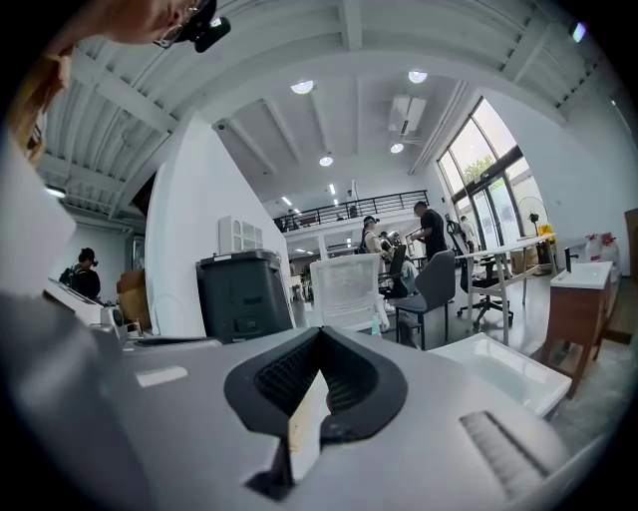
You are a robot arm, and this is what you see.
### Could you figure out which of the spot at (x=312, y=153) and the spot at (x=306, y=122) is farther away?
The spot at (x=312, y=153).

### The spot at (x=282, y=286) is how far from the spot at (x=404, y=191)?
6.32 meters.

### What's the as-the-crow-flies distance from the spot at (x=311, y=257) to the spot at (x=312, y=153)?
4.38 meters.

### Would you say the spot at (x=282, y=286) lies more than 0.5 meters from where the camera is? (yes/no)
Yes.

